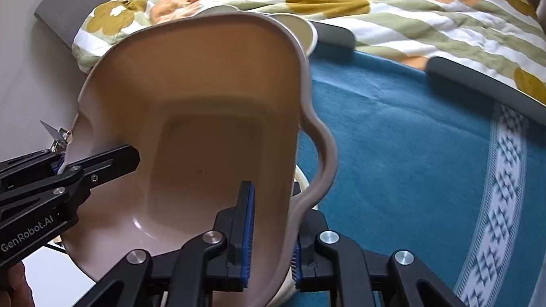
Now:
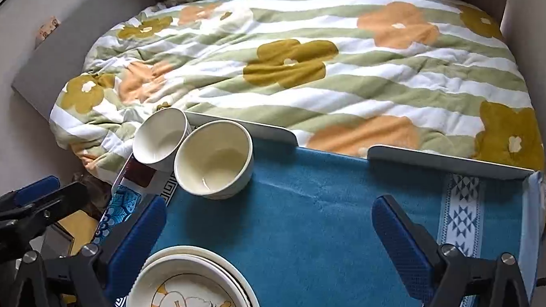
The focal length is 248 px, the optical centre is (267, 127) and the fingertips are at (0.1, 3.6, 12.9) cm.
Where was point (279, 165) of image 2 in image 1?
[336, 66]
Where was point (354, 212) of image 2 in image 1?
[413, 117]
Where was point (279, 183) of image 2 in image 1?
[336, 82]
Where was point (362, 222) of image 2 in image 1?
[422, 129]
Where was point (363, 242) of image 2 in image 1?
[422, 149]
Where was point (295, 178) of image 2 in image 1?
[353, 78]
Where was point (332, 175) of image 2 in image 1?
[391, 81]
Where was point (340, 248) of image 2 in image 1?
[400, 152]
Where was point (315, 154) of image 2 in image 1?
[374, 59]
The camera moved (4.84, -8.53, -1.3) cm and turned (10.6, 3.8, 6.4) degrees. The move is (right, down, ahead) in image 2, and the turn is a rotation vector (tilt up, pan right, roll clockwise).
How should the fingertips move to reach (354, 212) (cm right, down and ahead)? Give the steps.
Match in image 1: (413, 117)
Lens distortion: too large to triangulate
Depth ≈ 28.0 cm
Right of the camera ≈ 10.6 cm
Down from the camera ≈ 10.5 cm
From the fingertips = (right, down, depth) - fingertips = (10.6, 10.5, 28.0) - (0.1, 3.6, 12.9) = (10.5, 6.9, 15.1) cm
Would the fingertips close on that exact spot? no
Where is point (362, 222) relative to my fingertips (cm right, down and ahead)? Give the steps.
Match in image 1: (422, 129)
Lens distortion: too large to triangulate
Depth ≈ 27.0 cm
Right of the camera ≈ 11.6 cm
Down from the camera ≈ 11.6 cm
From the fingertips = (right, down, depth) - fingertips = (11.6, 11.6, 27.0) - (0.1, 3.6, 12.9) = (11.5, 8.0, 14.1) cm
Would the fingertips close on that exact spot? no
